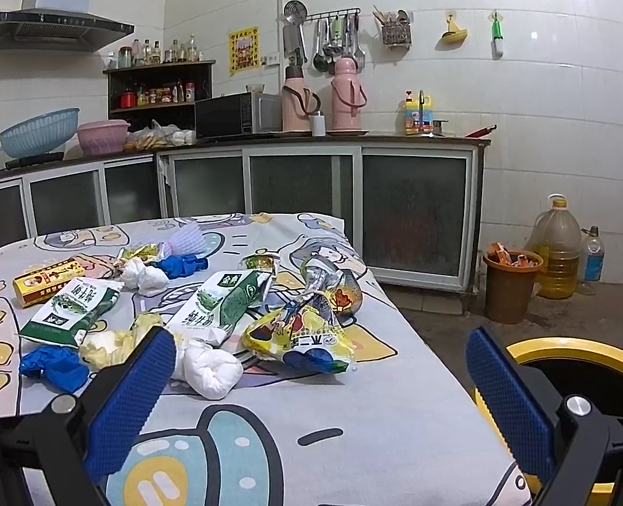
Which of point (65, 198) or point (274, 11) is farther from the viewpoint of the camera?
point (274, 11)

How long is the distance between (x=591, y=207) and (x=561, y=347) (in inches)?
64.68

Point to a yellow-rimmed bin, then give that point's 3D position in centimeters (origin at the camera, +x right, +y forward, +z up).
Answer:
[596, 384], at (38.2, 34.8, -18.9)

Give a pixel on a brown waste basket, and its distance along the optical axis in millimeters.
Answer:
(512, 285), 1291 millimeters

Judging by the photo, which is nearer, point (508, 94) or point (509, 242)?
point (508, 94)

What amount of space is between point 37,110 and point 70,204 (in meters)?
0.824

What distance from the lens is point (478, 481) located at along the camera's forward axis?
0.581ft

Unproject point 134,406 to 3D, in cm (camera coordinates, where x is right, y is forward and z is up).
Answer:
(-4.7, 8.2, -4.2)

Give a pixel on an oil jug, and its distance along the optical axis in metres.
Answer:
(559, 250), 1.447 metres

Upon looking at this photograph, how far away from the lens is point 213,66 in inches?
89.46

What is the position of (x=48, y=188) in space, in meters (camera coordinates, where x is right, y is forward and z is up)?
(-1.292, 1.392, 0.287)

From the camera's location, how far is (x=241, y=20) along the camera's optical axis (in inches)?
81.38

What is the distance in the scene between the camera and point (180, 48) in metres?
2.262

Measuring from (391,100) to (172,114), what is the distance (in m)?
1.641

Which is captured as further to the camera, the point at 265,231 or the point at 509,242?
the point at 509,242

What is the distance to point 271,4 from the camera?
1.938m

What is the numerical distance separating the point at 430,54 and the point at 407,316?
1.373 meters

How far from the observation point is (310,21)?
1.867 metres

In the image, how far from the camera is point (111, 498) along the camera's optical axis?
165 mm

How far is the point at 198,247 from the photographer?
0.650 metres
